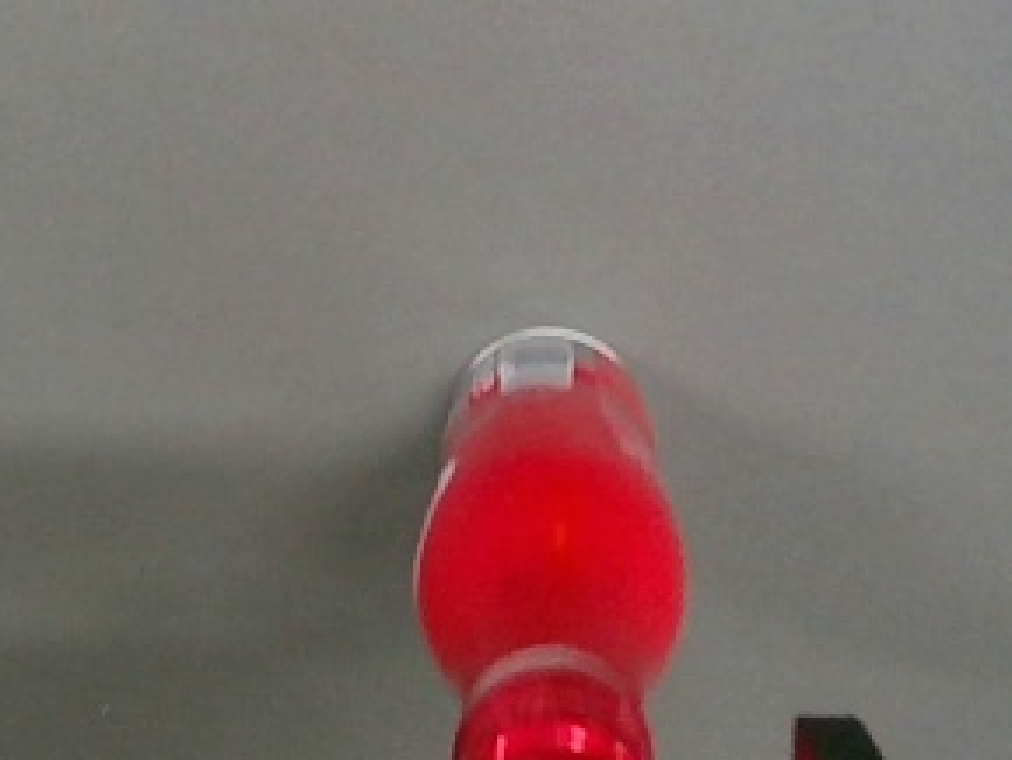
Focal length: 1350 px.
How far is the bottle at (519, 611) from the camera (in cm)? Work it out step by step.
Physical size: about 4.5 cm
Edges: (418, 611), (681, 611)
Apparent size = 681 - 418 = 263 px
Depth = focal length * physical size / apparent size = 1350 * 4.5 / 263 = 23.1 cm
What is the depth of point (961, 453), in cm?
36.3
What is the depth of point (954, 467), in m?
0.364
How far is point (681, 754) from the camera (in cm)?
38.1
